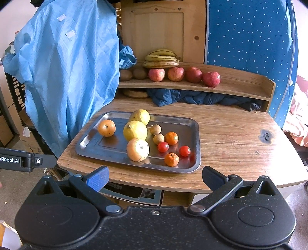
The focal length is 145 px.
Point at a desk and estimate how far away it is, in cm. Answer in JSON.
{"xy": [240, 138], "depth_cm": 35.4}
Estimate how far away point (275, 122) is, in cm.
40.8
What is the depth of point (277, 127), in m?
0.387
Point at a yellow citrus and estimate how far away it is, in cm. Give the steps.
Pixel: (135, 130)
Edges: (122, 132), (147, 129)
Apparent size = sqrt((147 - 122)^2 + (132 - 129)^2) = 25 px
Real size ≈ 5.7 cm
Depth = focal length * real size / apparent size = 145 * 5.7 / 25 = 33.1 cm
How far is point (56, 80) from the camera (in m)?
0.322
